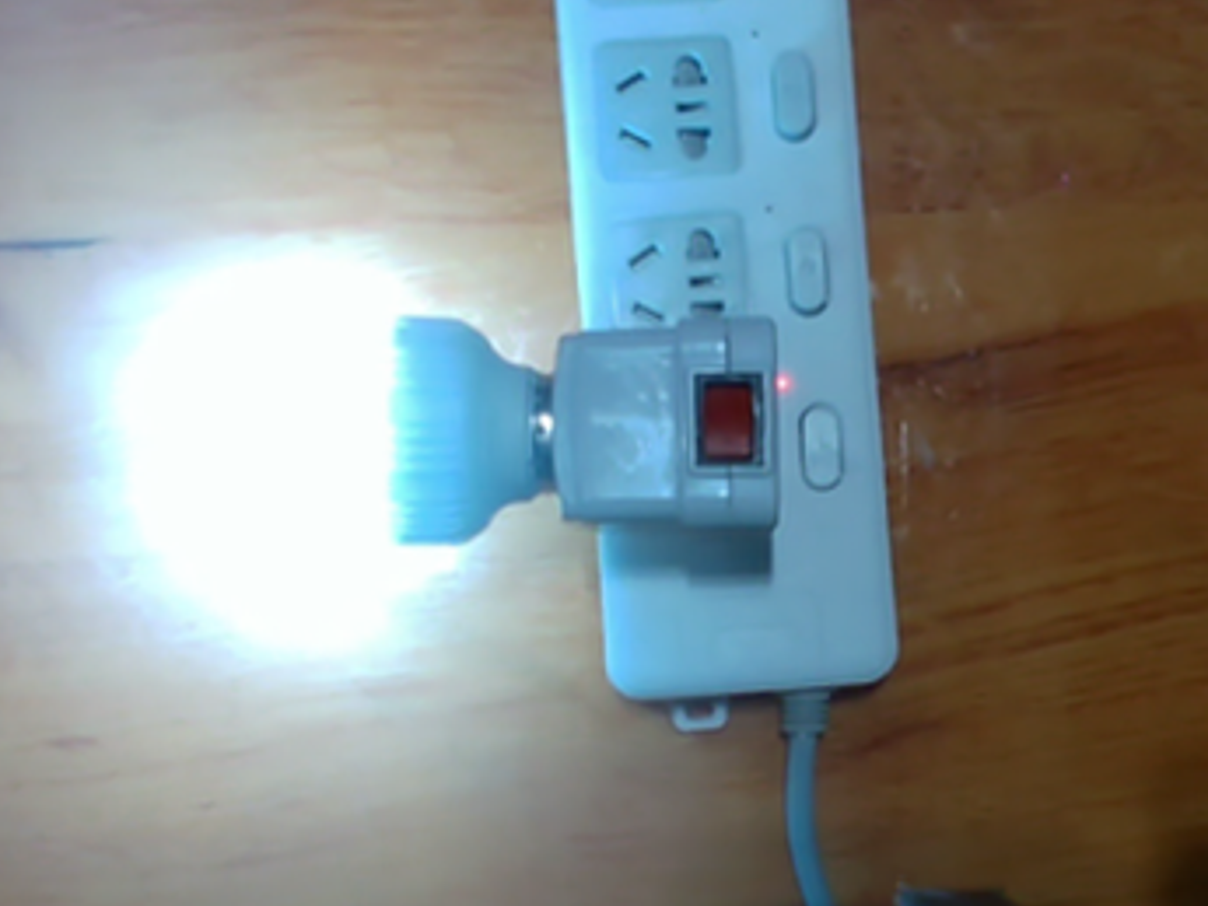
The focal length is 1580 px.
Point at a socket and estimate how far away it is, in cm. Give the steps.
Position in the image: (667, 99)
Opposite edges: (596, 112), (735, 103)
Apparent size = √((735 − 596)² + (112 − 103)²) = 139 px
Physical size ≈ 3.3 cm
Depth = focal length × physical size / apparent size = 1580 × 3.3 / 139 = 37.5 cm
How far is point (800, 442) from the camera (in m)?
0.375
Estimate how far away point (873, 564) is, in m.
0.374
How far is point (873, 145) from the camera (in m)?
0.411
